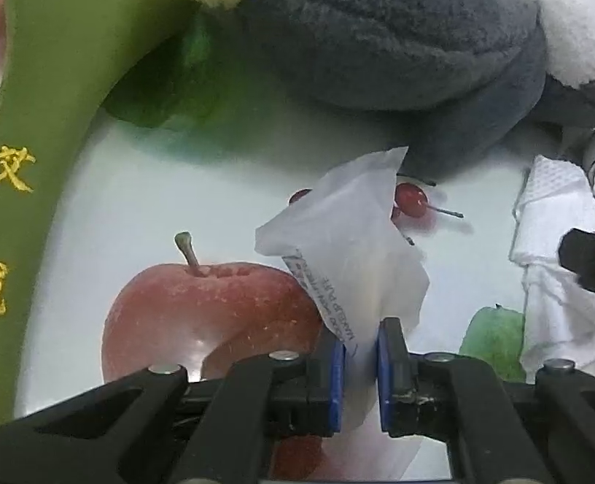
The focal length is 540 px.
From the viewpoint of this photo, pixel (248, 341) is 18.8 centimetres away.
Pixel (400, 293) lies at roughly 15.7 centimetres from the camera.
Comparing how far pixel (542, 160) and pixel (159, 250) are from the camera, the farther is pixel (542, 160).
